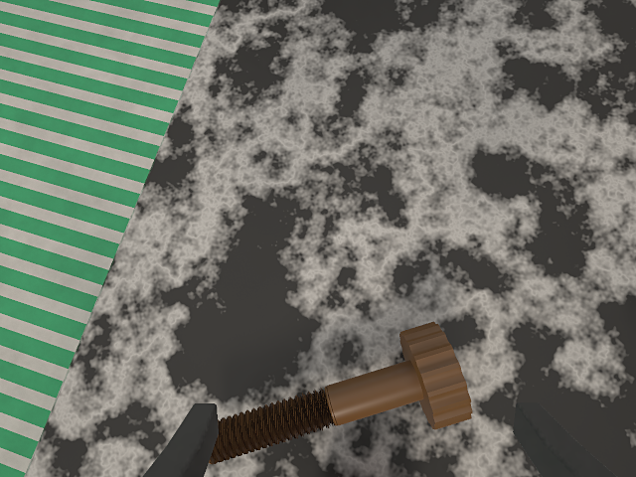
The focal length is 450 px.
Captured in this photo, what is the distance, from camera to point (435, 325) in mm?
173

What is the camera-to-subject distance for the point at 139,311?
209mm

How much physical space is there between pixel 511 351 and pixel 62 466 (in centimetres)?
20.3

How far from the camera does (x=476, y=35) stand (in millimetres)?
232

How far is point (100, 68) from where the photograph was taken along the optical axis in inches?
39.66

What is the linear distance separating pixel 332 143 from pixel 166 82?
2.916ft

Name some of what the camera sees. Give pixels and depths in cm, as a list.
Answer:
- bolt (359, 397): 16.8 cm

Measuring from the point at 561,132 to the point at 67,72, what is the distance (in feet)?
3.611

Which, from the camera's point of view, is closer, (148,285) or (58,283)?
(148,285)

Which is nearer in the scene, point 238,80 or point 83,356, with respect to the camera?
point 83,356

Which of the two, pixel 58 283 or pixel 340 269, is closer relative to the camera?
pixel 340 269

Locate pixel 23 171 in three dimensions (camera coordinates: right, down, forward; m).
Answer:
(-0.635, -0.144, 0.959)

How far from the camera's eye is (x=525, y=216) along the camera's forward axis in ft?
0.681

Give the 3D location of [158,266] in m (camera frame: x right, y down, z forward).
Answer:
(-0.077, 0.014, 0.214)

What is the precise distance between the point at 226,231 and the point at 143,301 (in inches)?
2.00

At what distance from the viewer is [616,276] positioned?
0.199m

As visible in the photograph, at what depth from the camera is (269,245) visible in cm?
21.2

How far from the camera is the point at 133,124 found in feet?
3.175
